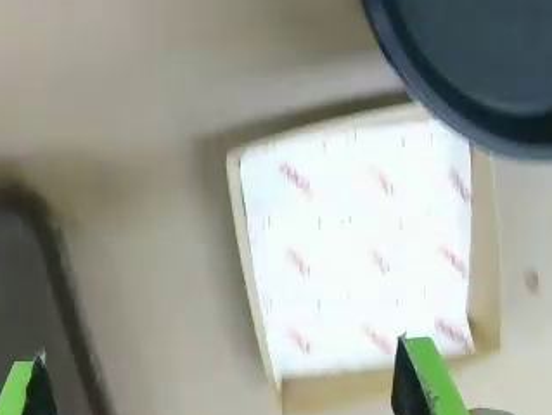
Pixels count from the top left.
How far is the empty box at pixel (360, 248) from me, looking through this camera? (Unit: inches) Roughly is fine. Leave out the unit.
13
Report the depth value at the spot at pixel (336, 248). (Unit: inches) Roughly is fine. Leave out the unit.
13
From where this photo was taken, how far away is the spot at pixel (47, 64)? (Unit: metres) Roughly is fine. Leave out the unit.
0.28
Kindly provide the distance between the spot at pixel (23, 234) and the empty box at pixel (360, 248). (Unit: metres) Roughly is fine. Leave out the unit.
0.17
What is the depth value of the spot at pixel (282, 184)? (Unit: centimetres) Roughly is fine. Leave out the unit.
31
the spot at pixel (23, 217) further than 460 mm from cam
No.
